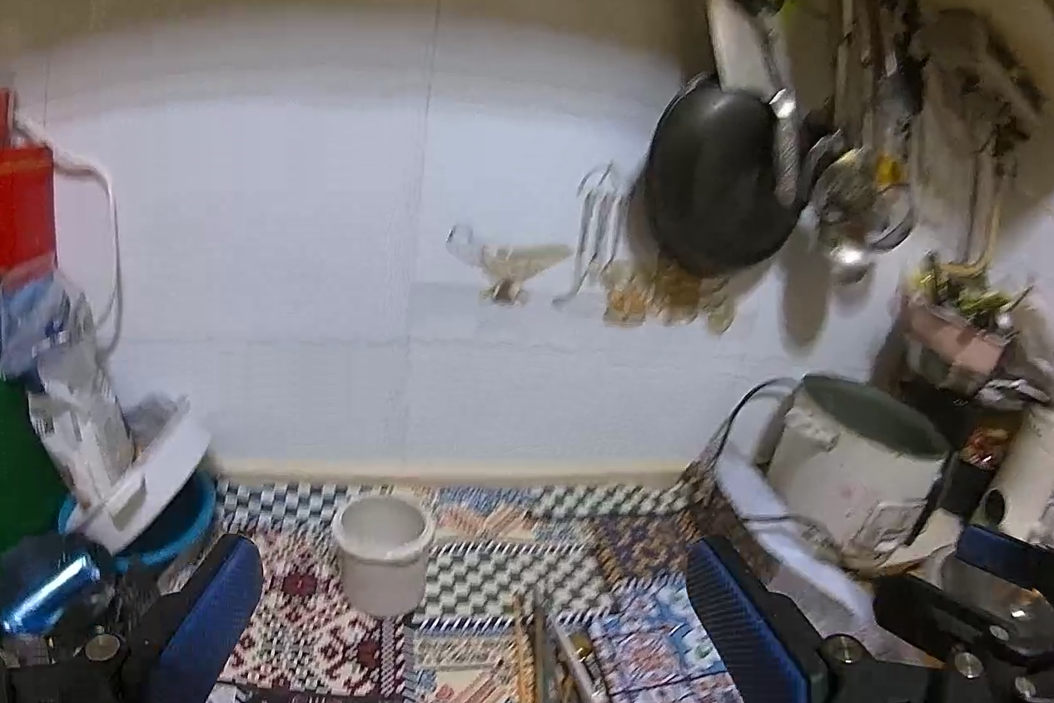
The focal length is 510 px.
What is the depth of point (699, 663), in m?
0.416
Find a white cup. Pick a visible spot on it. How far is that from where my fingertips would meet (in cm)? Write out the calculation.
Where the fingertips would meet: at (473, 527), depth ≈ 13.1 cm
White cup: at (381, 554), depth ≈ 40.9 cm
Ahead = object depth − fingertip depth = 40.9 − 13.1 = 27.8 cm
Right of the fingertips ≈ -7.7 cm
Down from the fingertips ≈ 9.9 cm
Straight-line distance = √(ahead² + right² + down²) = √(27.8² + (-7.7)² + 9.9²) = 30.5 cm
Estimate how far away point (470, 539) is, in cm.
56.7
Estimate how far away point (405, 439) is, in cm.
59.7
